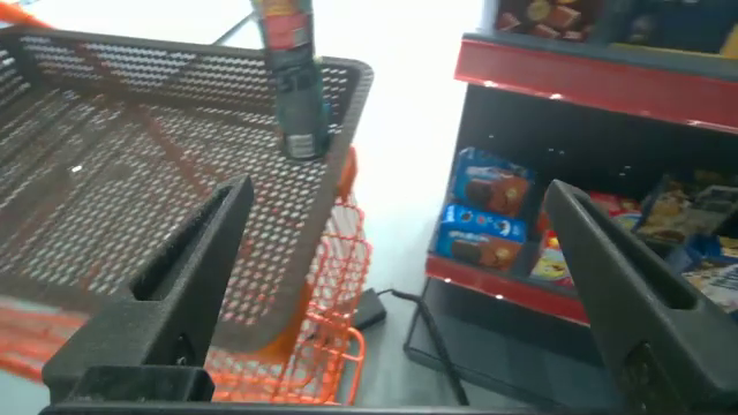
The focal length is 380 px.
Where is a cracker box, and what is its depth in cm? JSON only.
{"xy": [480, 235], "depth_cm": 59.6}
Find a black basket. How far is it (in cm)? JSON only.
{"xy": [136, 117], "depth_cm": 49.4}
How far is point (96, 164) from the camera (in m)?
0.44
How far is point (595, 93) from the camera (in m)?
0.35
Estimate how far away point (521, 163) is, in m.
0.75
